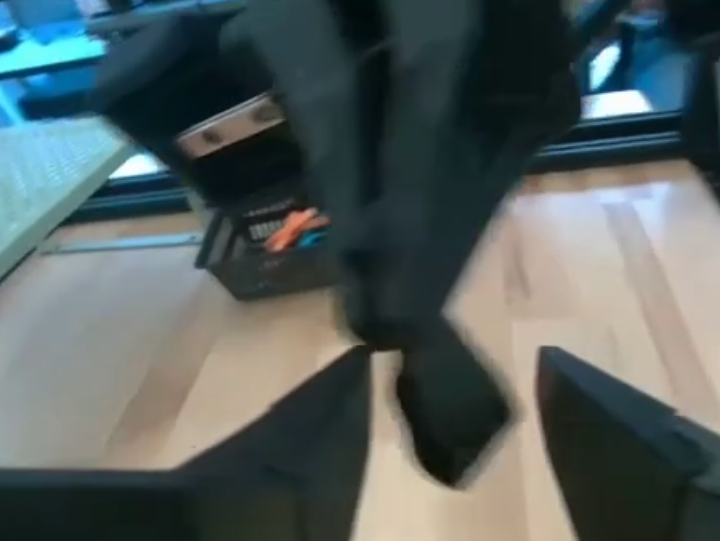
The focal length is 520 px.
> The spot at (47,456) and the spot at (629,389): which one is nearer to the camera?
spot at (629,389)
> Let me know the depth of the spot at (493,68). Answer in cm. Number only.
9.9
> Could you check if the spot at (103,445) is closer to the camera than 20 cm? Reply YES or NO.
NO
> Which is closest to the camera between the spot at (61,167) and the spot at (114,458)?
spot at (114,458)
